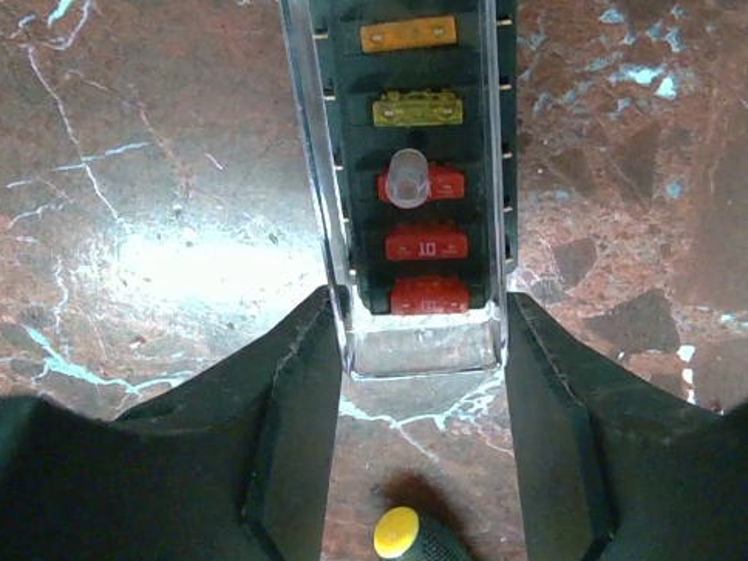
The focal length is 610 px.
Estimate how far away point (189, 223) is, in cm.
17.6
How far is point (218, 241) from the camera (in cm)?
17.8
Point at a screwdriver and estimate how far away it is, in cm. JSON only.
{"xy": [411, 555], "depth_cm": 19.8}
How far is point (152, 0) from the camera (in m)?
0.152
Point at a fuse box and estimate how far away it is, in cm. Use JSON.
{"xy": [427, 251], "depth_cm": 14.1}
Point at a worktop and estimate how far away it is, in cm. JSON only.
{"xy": [736, 130], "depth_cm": 16.8}
